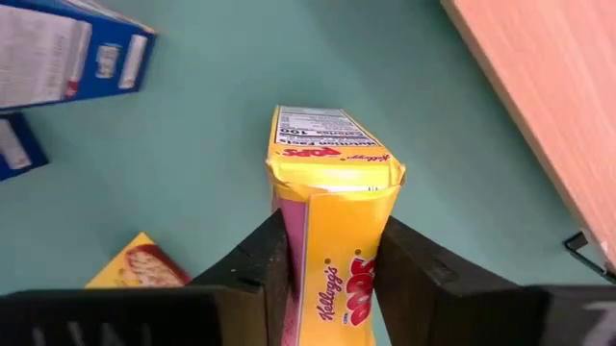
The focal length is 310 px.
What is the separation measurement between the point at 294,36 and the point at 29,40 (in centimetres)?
13.4

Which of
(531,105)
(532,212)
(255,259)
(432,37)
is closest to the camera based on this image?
(255,259)

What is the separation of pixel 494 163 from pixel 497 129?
0.02m

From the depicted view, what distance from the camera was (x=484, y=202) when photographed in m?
0.23

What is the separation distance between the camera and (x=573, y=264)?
0.776ft

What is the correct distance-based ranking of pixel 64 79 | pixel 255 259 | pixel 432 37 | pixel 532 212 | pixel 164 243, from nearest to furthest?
pixel 255 259
pixel 64 79
pixel 432 37
pixel 532 212
pixel 164 243

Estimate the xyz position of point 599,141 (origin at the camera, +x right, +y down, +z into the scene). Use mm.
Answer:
(162, -16, 171)

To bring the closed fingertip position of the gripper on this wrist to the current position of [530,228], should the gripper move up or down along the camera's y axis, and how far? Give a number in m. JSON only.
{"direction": "down", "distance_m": 0.024}

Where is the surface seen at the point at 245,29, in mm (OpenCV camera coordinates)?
(-38, -92, 202)

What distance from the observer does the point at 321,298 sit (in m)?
0.09

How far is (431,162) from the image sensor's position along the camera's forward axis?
0.22 metres

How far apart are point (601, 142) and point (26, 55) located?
0.898 feet

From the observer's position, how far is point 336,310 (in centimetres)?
8.9

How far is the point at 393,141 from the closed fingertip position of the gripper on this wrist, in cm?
12.5

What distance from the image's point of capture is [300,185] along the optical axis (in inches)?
3.15

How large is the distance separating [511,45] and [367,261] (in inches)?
5.75

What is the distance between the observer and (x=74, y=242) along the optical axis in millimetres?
257

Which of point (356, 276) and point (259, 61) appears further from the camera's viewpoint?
point (259, 61)

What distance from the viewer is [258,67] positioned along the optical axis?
0.21m

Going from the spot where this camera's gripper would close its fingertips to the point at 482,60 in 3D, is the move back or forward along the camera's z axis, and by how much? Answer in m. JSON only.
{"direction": "forward", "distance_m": 0.057}

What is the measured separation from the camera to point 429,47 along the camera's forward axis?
19.8 centimetres

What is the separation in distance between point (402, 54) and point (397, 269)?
16.3cm

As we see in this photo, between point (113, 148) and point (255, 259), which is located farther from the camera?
point (113, 148)

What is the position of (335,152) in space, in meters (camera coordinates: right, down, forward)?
(0.009, -0.006, 0.093)

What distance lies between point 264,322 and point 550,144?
7.40 inches

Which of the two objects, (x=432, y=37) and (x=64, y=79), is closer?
(x=64, y=79)

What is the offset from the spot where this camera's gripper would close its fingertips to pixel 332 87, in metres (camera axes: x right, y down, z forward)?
(0.007, -0.074, 0.100)
